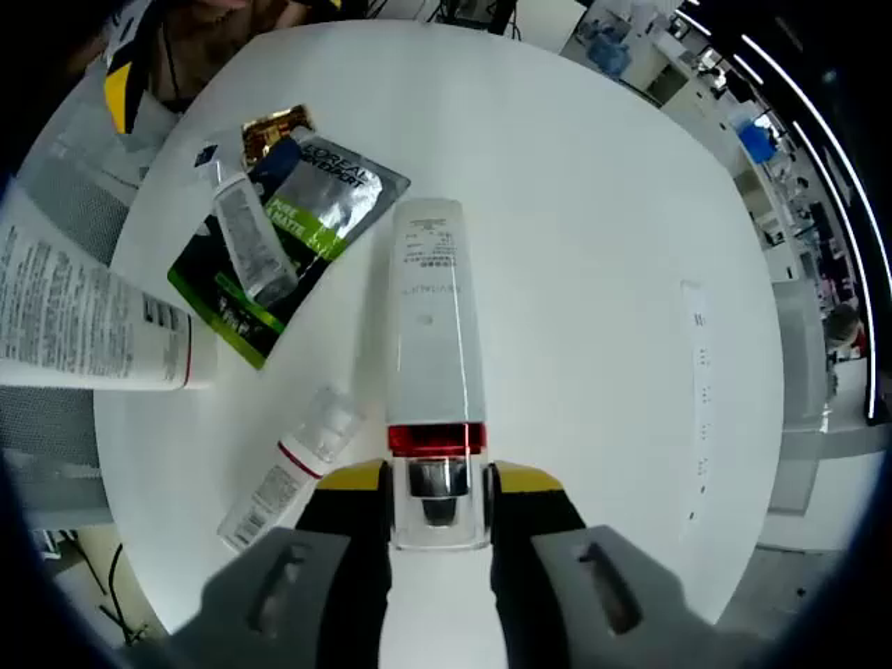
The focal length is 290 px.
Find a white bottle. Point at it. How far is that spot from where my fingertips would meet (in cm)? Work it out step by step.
Where the fingertips would meet: at (468, 454), depth ≈ 12.8 cm
White bottle: at (432, 314), depth ≈ 12.0 cm
Forward = object depth - fingertip depth = 12.0 - 12.8 = -0.8 cm
Right of the fingertips ≈ -1.6 cm
Down from the fingertips ≈ -6.3 cm
Total distance = sqrt(forward^2 + right^2 + down^2) = sqrt((-0.8)^2 + (-1.6)^2 + (-6.3)^2) = 6.5 cm
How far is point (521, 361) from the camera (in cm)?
18.0
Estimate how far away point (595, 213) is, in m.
0.22
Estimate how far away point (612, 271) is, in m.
0.21
